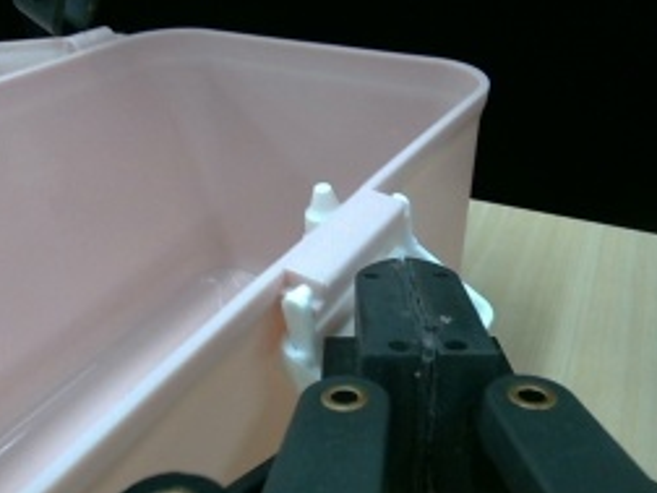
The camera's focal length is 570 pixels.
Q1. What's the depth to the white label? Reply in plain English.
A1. The camera can't see the white label from here.

Q2. Which object, the spot at (204,241) or the spot at (449,421), has more distance to the camera? Reply in plain English.
A2. Of the two, the spot at (204,241) and the spot at (449,421), the farther is the spot at (204,241).

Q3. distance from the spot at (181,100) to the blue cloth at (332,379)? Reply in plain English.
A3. I can't answer that: there isn't a blue cloth in the photo.

Q4. how far away is the spot at (215,176) from the camera in this shot
Reply in plain English.
A4. In this image, the depth of the spot at (215,176) is roughly 282mm.

